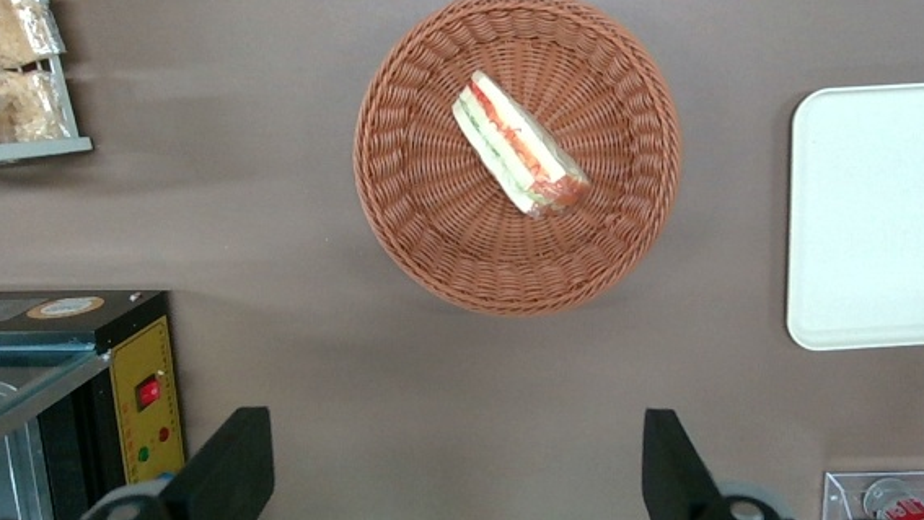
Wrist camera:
How far to the side of the end effector does the sandwich at (519, 145) lie (cm)?

right 2.2

What is the depth gap between the gripper fingertips and the sandwich at (519, 145), along the approach direction only (cm)?

36.8

